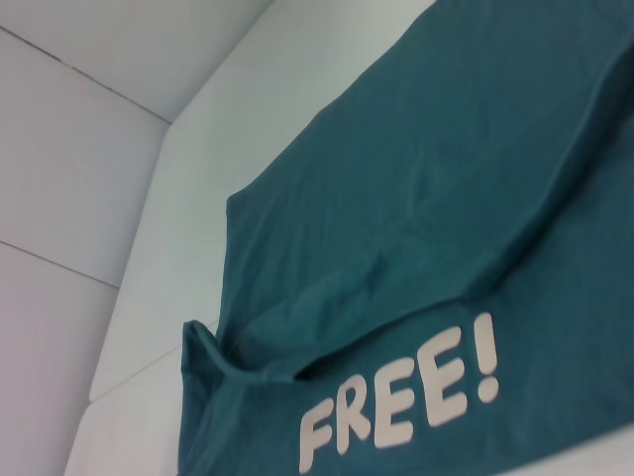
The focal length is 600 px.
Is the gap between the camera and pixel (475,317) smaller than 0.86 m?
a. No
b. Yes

b.

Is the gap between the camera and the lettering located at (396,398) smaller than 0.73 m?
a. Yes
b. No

a.

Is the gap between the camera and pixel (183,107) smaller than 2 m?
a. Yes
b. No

a.

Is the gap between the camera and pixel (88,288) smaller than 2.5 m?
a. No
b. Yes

b.

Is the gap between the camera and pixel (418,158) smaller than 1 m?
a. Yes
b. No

a.

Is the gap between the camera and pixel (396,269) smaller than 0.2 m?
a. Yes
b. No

b.

